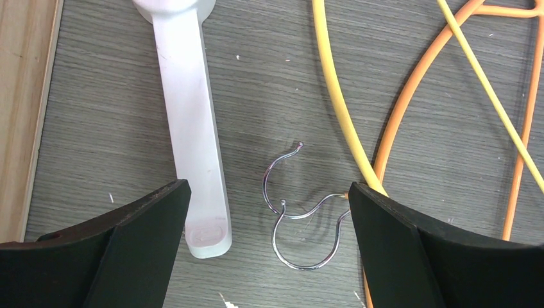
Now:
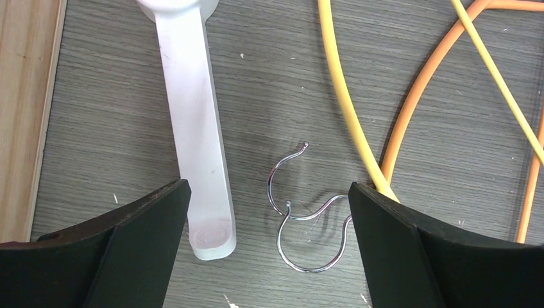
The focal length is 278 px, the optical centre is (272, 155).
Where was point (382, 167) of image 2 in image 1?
[374, 167]
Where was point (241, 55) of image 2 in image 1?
[237, 57]
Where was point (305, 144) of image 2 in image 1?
[300, 144]
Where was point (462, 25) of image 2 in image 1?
[450, 29]
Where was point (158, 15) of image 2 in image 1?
[156, 17]
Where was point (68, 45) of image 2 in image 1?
[64, 45]
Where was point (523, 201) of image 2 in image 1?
[509, 199]
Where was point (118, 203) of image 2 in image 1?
[114, 202]
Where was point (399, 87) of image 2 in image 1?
[390, 89]
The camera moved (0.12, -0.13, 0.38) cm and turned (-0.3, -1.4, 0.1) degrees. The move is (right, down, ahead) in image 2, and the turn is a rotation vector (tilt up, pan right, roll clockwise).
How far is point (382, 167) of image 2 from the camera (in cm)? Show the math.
Same point in image 1: (374, 167)
Lens distortion: small
Corrected for the turn = (374, 167) rotated by (0.3, 1.4, -0.1) degrees = (382, 165)
Shift in y = 165 − 167 = -2 px, too small to triangulate
Depth ≈ 20.3 cm
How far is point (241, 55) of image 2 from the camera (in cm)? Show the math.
Same point in image 1: (237, 57)
Lens distortion: small
Corrected for the turn = (237, 57) rotated by (0.3, 1.4, -0.1) degrees = (244, 56)
Shift in x = 244 − 241 = 3 px, too small to triangulate
Depth ≈ 19.8 cm
